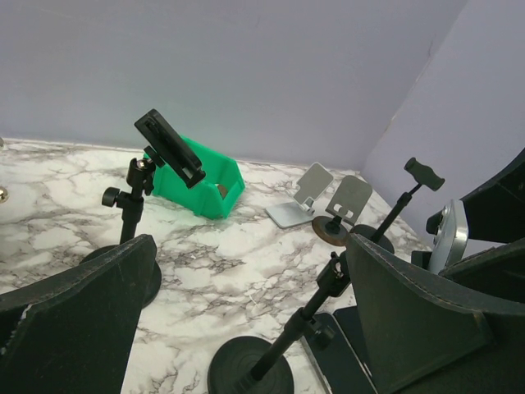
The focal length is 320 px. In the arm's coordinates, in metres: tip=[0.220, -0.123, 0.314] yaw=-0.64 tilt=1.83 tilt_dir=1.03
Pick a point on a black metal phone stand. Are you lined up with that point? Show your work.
Black metal phone stand: at (248, 364)
Where the gripper would land, going straight down: below the image
Error right in the image: about 0.092 m
Error up in the image: about 0.106 m
Image right, in the arm's axes = (cos(yaw), sin(yaw)) = (cos(-0.64), sin(-0.64)) = (0.802, -0.597)
Image up, in the arm's axes = (-sin(yaw), cos(yaw)) = (0.597, 0.802)
Move = error right * image right + error up * image up = 0.092 * (0.802, -0.597) + 0.106 * (0.597, 0.802) = (0.137, 0.030) m
Target = tip + move = (0.220, -0.123) + (0.137, 0.030) = (0.357, -0.093) m
Distance to move = sqrt(0.137^2 + 0.030^2) = 0.140 m
Lined up (within 0.02 m)? 0.140 >= 0.02, so no
